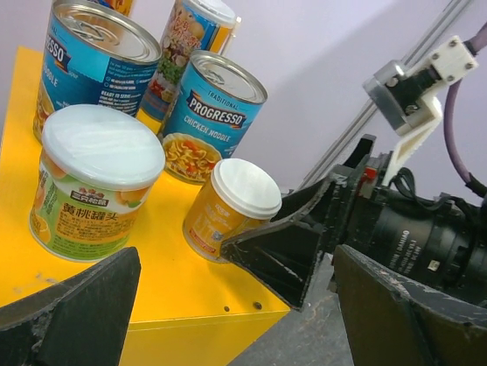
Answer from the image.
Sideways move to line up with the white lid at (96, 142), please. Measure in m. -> left 0.085 meters
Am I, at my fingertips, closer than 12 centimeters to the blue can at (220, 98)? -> no
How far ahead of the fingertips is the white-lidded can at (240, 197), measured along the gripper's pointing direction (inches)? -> 3.9 inches
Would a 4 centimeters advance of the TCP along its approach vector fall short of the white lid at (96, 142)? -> yes
